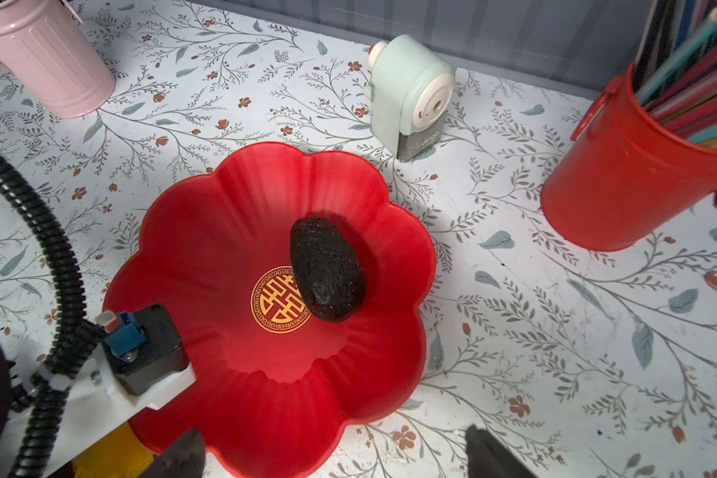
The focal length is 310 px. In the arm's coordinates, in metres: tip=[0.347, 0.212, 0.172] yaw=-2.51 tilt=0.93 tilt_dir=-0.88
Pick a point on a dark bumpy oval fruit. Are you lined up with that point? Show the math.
Dark bumpy oval fruit: at (326, 268)
Where the gripper would land if it went straight down: (348, 439)
Error right in the picture ≈ -0.012 m
Error up in the picture ≈ 0.107 m
Picture right, in the arm's axes = (cos(yaw), sin(yaw)) = (cos(-2.51), sin(-2.51)) = (-0.807, -0.590)
Picture up, in the arm's axes = (-sin(yaw), cos(yaw)) = (0.590, -0.807)
Move = error right · picture right + error up · picture up = -0.012 · (-0.807, -0.590) + 0.107 · (0.590, -0.807) = (0.073, -0.079) m
New position = tip + move = (0.347, 0.212) + (0.073, -0.079) = (0.420, 0.133) m
Distance to move = √(0.073² + (-0.079)²) = 0.108 m
Lined up (within 0.02 m)? 0.108 ≥ 0.02, so no
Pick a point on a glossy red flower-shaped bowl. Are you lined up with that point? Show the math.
Glossy red flower-shaped bowl: at (275, 412)
Where the gripper would land if it went straight down: (348, 439)
Error right in the picture ≈ -0.053 m
Error up in the picture ≈ 0.017 m
Picture right, in the arm's axes = (cos(yaw), sin(yaw)) = (cos(-2.51), sin(-2.51)) = (-0.807, -0.590)
Picture up, in the arm's axes = (-sin(yaw), cos(yaw)) = (0.590, -0.807)
Move = error right · picture right + error up · picture up = -0.053 · (-0.807, -0.590) + 0.017 · (0.590, -0.807) = (0.053, 0.018) m
New position = tip + move = (0.347, 0.212) + (0.053, 0.018) = (0.400, 0.230) m
Distance to move = √(0.053² + 0.018²) = 0.056 m
Lined up (within 0.02 m)? 0.056 ≥ 0.02, so no
